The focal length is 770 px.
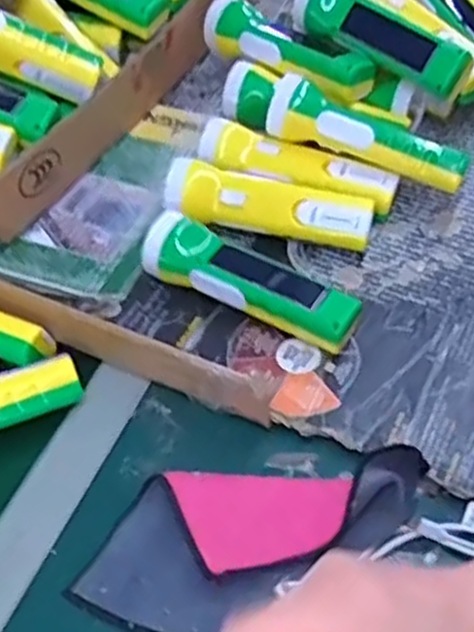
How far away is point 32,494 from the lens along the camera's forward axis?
1.716 feet

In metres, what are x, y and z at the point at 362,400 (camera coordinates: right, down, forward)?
(0.089, 0.060, 0.538)

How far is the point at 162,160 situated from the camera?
2.311 feet

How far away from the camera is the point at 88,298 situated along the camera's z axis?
61.2cm

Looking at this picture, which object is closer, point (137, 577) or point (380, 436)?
point (137, 577)

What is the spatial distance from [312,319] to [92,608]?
24.3 cm

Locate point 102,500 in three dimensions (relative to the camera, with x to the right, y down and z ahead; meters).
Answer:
(-0.090, 0.124, 0.515)

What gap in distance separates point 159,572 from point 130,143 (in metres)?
0.41

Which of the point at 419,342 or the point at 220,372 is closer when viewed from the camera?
the point at 220,372

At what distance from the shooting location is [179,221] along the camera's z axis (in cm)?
60.1

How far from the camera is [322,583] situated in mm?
273

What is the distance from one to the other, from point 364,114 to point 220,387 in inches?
11.38

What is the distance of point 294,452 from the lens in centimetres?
52.4

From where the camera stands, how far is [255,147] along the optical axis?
654 millimetres

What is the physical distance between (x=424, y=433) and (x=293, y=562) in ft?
0.43

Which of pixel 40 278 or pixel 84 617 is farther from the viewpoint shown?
pixel 40 278

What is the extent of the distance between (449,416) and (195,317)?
7.99 inches

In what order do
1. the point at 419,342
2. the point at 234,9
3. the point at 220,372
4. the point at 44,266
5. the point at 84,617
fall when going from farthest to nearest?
the point at 234,9
the point at 44,266
the point at 419,342
the point at 220,372
the point at 84,617

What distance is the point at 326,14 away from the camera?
27.15 inches

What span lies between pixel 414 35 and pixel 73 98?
287mm

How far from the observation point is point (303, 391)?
54.5 cm

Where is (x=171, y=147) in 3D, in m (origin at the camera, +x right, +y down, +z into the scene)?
(-0.059, -0.153, 0.718)

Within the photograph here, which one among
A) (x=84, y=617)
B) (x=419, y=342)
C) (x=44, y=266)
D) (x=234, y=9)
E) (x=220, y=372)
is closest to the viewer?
(x=84, y=617)
